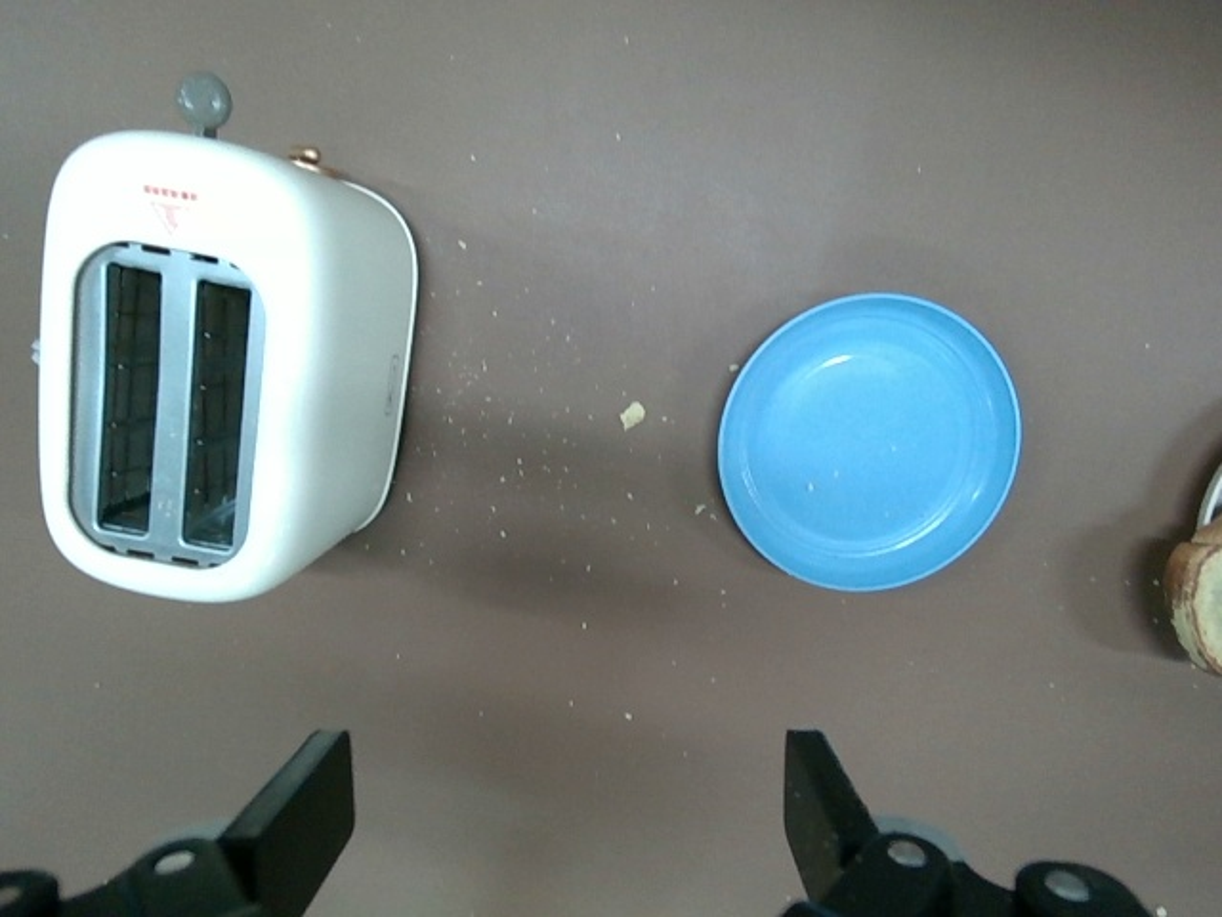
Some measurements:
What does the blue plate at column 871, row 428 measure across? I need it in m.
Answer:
0.197 m
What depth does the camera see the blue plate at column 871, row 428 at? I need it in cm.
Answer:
49.7 cm
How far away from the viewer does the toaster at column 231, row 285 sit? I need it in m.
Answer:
0.338 m
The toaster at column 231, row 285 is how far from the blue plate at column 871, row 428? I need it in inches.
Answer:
15.2 in
